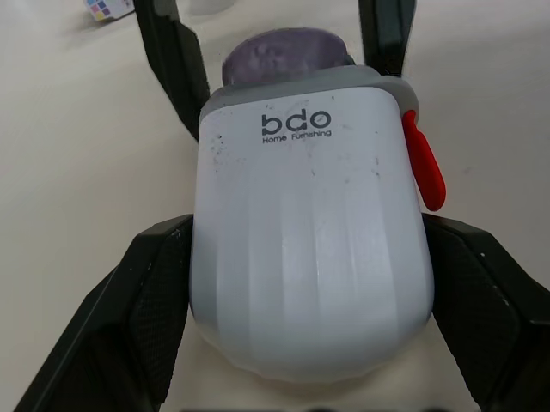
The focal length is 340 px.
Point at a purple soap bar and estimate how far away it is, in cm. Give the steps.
Location: (301, 51)
Opposite edges: (224, 66), (342, 40)
Apparent size = sqrt((342 - 224)^2 + (66 - 40)^2) = 121 px
True size ≈ 4.2 cm
Distance = focal length * true size / apparent size = 340 * 4.2 / 121 = 11.8 cm
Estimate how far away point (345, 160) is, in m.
0.087
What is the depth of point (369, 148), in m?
0.088
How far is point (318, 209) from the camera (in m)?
0.081
